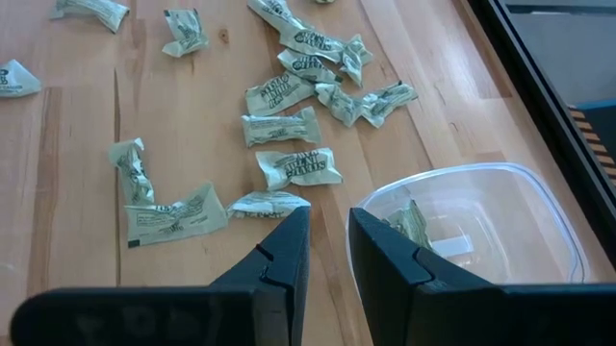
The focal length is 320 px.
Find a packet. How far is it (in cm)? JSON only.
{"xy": [302, 168], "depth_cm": 22.1}
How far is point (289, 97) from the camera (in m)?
0.248
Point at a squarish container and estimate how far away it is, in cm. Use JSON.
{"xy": [501, 234], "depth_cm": 24.0}
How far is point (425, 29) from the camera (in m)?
0.318
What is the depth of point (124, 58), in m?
0.237
